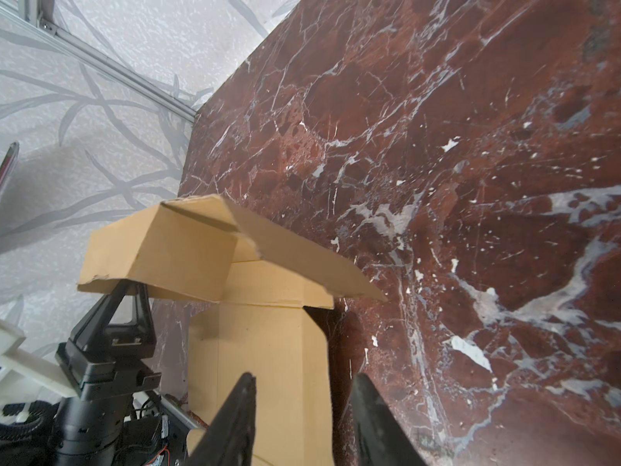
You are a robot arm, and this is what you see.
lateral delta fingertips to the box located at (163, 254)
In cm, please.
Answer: left by 9.5 cm
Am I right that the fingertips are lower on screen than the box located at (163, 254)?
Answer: yes
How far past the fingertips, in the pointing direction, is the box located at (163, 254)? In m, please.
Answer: about 0.100 m
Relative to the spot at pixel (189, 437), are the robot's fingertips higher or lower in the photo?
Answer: higher
